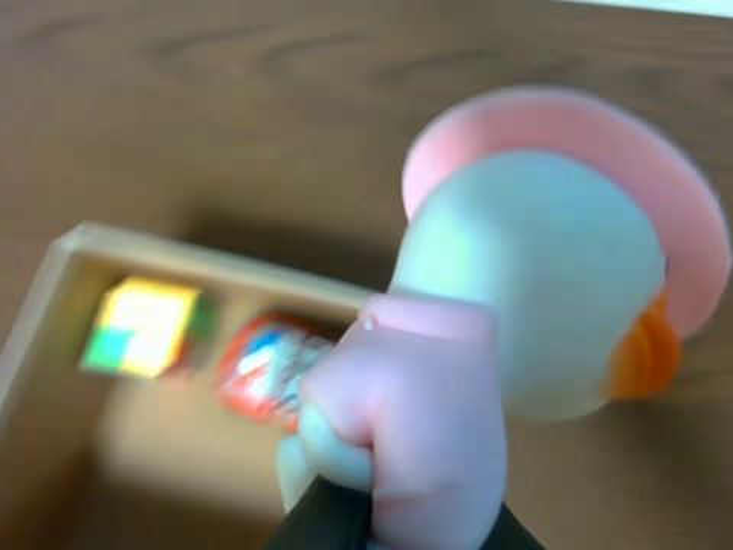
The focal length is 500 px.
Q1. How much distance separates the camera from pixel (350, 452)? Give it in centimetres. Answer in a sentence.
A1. The z-distance from the camera to pixel (350, 452) is 7.3 centimetres.

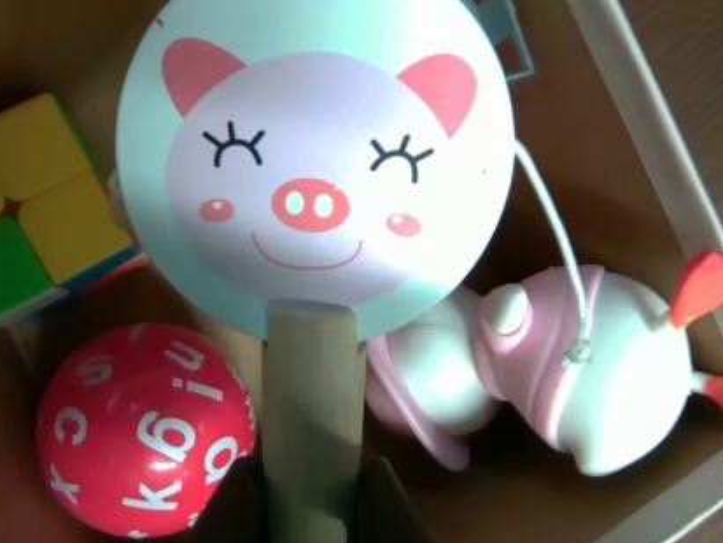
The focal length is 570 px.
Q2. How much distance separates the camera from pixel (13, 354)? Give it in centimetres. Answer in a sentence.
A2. The z-distance from the camera to pixel (13, 354) is 17.4 centimetres.

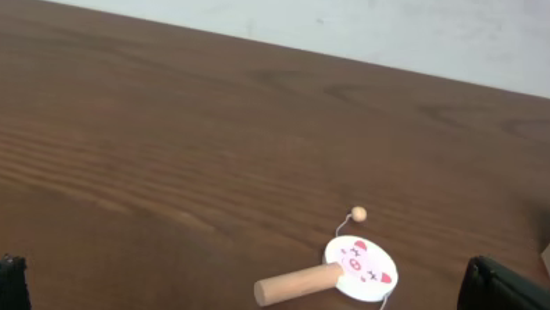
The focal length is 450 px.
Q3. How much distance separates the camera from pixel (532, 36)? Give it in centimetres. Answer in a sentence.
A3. The z-distance from the camera to pixel (532, 36) is 56.5 centimetres.

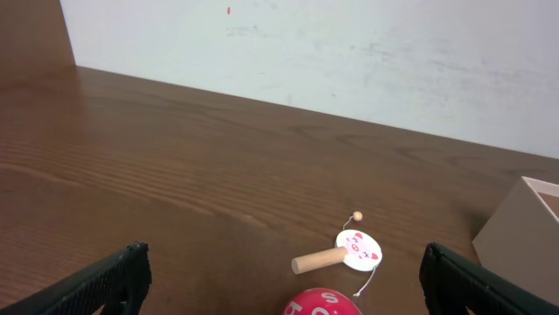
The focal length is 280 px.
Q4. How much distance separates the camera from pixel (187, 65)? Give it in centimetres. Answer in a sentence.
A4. The z-distance from the camera to pixel (187, 65) is 60.4 centimetres.

